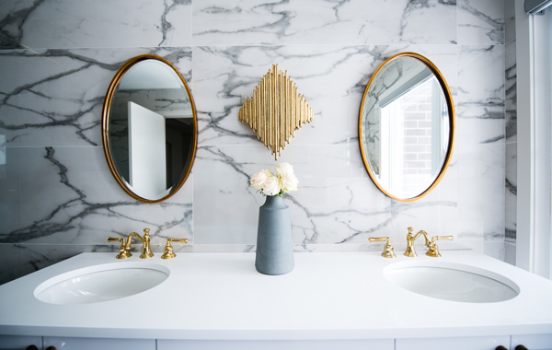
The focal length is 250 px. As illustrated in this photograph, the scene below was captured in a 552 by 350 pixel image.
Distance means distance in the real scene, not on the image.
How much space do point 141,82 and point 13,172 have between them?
2.56 ft

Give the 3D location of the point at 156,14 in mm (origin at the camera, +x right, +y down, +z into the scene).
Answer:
(-574, -774, 1188)

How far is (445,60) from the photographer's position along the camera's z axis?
1.19 m

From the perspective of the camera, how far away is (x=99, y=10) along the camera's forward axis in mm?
1194

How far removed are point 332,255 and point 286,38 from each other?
1.05m

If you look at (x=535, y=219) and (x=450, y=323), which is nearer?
(x=450, y=323)

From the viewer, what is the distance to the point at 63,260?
1226 millimetres

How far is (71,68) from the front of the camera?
120 cm

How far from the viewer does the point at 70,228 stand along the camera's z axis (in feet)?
3.99

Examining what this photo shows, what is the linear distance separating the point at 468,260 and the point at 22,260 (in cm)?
211

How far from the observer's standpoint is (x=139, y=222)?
1.21m

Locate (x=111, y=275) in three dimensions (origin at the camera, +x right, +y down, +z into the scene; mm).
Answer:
(-722, 443, 1083)

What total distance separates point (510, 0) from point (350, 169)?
1076mm

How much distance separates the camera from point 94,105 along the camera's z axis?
3.94ft

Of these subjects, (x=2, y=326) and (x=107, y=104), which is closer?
(x=2, y=326)

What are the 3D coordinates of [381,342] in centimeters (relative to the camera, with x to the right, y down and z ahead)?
(29, 45, 67)

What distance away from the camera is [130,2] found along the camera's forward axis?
1188 millimetres

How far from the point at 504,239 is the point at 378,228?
62cm

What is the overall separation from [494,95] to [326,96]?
813mm

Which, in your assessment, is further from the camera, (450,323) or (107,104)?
(107,104)

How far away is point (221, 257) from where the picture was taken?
1145 millimetres
